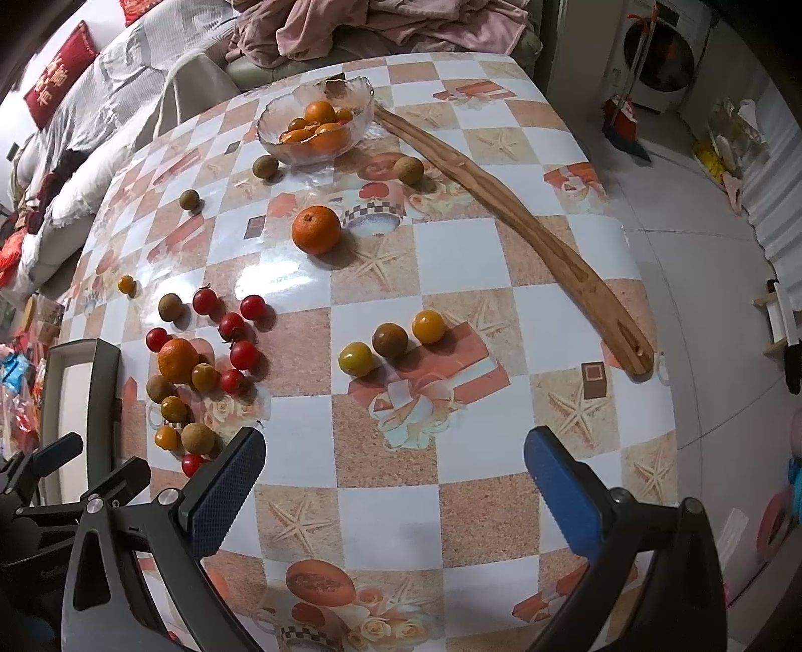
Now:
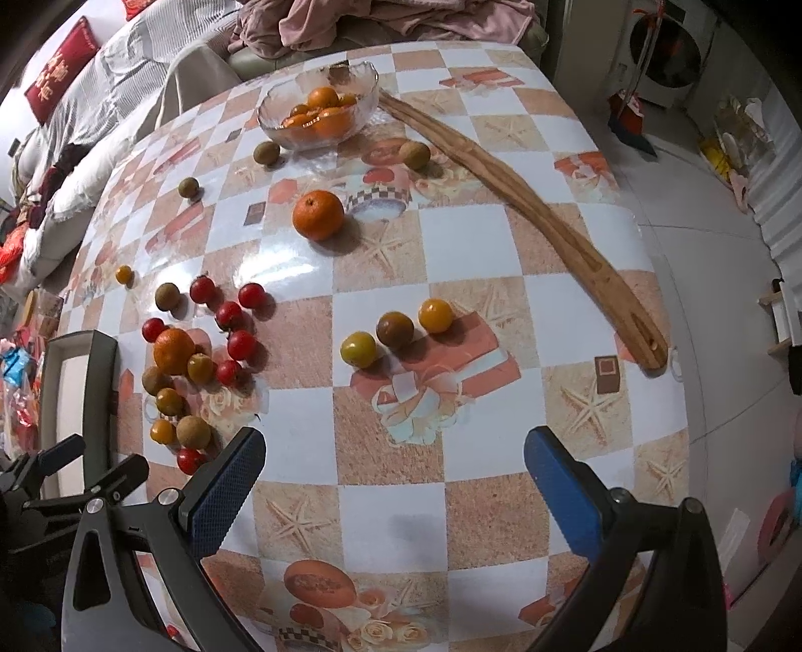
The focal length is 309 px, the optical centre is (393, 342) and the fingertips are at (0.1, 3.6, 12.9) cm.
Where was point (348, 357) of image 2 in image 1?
[346, 367]
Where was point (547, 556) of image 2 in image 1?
[538, 555]
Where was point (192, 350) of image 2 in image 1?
[196, 360]
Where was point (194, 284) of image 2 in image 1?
[197, 295]
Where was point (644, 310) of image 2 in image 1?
[631, 318]
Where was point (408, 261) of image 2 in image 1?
[402, 274]
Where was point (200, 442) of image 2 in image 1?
[204, 448]
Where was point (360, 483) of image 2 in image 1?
[358, 486]
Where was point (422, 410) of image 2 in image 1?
[417, 416]
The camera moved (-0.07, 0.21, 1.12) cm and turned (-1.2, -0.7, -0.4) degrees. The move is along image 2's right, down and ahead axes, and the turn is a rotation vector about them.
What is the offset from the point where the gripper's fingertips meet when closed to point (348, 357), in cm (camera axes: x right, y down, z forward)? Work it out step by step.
Same point in image 1: (346, 367)
Lens distortion: small
Corrected for the turn = (346, 367) rotated by (1.2, 0.7, 0.4) degrees = (350, 360)
Disparity in y = 360 - 357 = 3 px, too small to triangulate
Depth: about 18.1 cm
Right of the camera = (x - centre x) * depth / focal length = (348 - 393) * 18.1 / 309 = -2.6 cm
Down from the camera = (y - centre y) * depth / focal length = (357 - 342) * 18.1 / 309 = 0.9 cm
From the fingertips = (right, down, depth) - fingertips = (-2.6, 0.9, 18.1) - (0.1, 3.6, 12.9) = (-2.7, -2.7, 5.2) cm
Between the fingers? no
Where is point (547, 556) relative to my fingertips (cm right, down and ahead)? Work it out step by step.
Same point in image 1: (538, 555)
Lens distortion: too large to triangulate
Depth: about 14.4 cm
Right of the camera: about 9.8 cm
Down from the camera: about 13.7 cm
From the fingertips = (right, down, depth) - fingertips = (9.8, 13.7, 14.4) - (0.1, 3.6, 12.9) = (9.7, 10.1, 1.5) cm
Between the fingers? no
